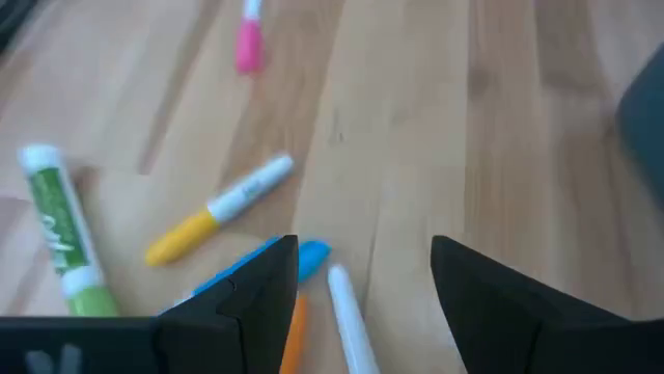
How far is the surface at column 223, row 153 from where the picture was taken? around 196 mm
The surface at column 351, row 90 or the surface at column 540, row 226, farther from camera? the surface at column 351, row 90
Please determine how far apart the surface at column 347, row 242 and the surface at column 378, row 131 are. around 68 mm
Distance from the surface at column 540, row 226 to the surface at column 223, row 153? around 175 mm
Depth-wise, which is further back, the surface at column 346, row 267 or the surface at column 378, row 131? the surface at column 378, row 131
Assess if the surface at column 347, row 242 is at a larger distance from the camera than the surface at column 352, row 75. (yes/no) no
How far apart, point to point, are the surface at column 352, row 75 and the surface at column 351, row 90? around 12 mm
